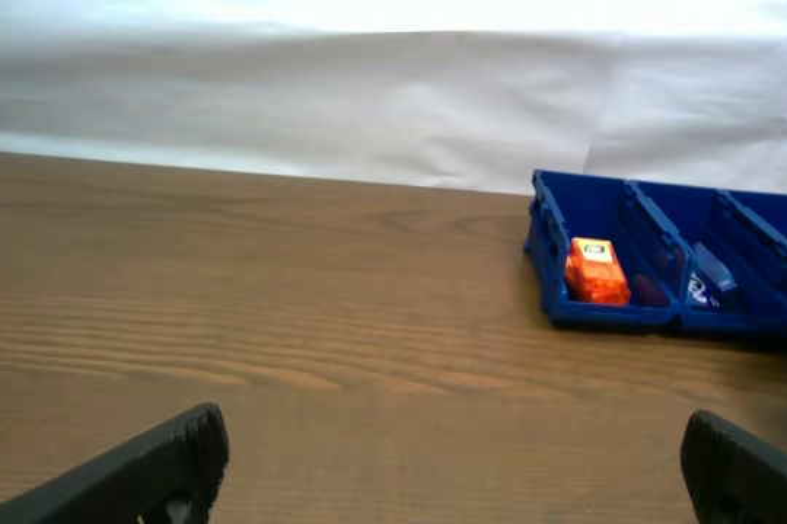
how far forward must the claw go to be level with the orange candy @ x=595, y=277 Answer: The approach depth from the fingertips to the orange candy @ x=595, y=277 is about 27.8 centimeters.
how much left or right till im lined up with the orange candy @ x=595, y=277 Answer: The lateral offset of the orange candy @ x=595, y=277 from the gripper fingertips is 10.6 centimeters to the right.
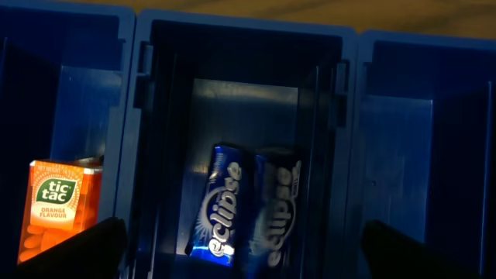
how far forward must the claw go to be level with the blue plastic three-compartment tray @ x=374, y=99 Answer: The approach depth from the fingertips to the blue plastic three-compartment tray @ x=374, y=99 is about 11.2 centimeters.
how much left or right till im lined up with the orange box @ x=63, y=197 Answer: The lateral offset of the orange box @ x=63, y=197 from the gripper fingertips is 10.5 centimeters to the left.
